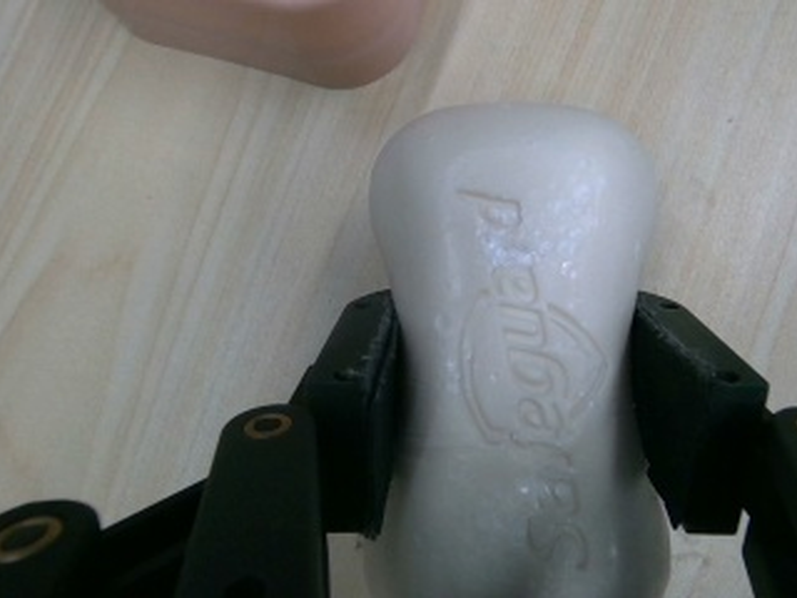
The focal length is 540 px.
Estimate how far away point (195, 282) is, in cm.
13.7
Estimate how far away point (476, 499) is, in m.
0.069
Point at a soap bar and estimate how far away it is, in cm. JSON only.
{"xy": [330, 43], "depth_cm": 12.1}
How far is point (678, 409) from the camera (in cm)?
7.2
